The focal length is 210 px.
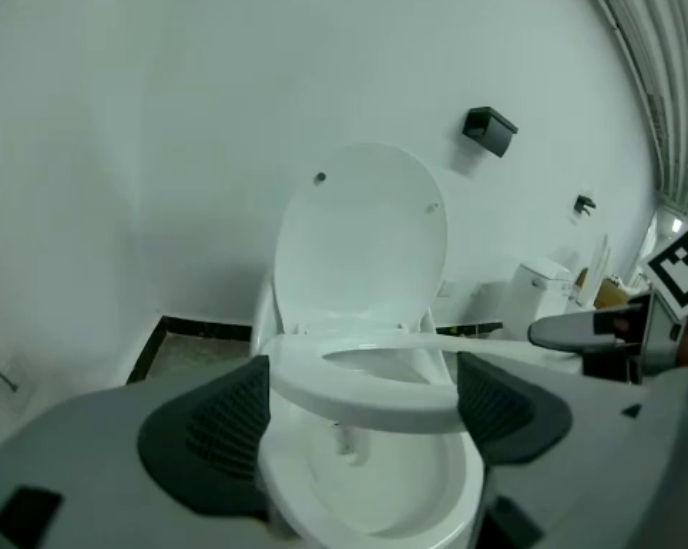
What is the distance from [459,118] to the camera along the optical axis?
57.0 cm

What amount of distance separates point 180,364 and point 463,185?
50.73 inches

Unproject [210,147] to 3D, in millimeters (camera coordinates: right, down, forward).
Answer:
(-402, -361, 513)

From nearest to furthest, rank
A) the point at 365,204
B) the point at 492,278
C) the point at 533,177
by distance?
1. the point at 365,204
2. the point at 533,177
3. the point at 492,278

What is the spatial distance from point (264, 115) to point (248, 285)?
1.862ft

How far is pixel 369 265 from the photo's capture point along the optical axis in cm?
43.6

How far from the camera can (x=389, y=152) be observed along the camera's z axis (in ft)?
1.189

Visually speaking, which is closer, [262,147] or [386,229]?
[386,229]

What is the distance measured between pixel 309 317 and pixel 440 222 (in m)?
0.348

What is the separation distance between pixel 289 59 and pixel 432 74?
1.482 feet

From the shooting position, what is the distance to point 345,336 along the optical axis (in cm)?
44.4

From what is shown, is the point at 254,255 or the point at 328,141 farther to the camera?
the point at 254,255

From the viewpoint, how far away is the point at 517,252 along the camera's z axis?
3.164ft

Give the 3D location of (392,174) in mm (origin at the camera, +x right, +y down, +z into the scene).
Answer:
(92, -195, 379)

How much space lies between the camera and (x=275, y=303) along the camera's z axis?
0.408m

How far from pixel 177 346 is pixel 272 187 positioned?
74.0cm

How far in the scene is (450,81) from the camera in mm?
496

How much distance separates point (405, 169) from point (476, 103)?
1.853 ft

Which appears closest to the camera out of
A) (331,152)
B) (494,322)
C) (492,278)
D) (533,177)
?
(331,152)

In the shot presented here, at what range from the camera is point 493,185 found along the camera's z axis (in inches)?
28.71

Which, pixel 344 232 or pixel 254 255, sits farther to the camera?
pixel 254 255

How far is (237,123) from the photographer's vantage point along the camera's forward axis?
0.493 metres

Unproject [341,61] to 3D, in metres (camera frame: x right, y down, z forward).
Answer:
(-0.024, -0.607, 0.442)
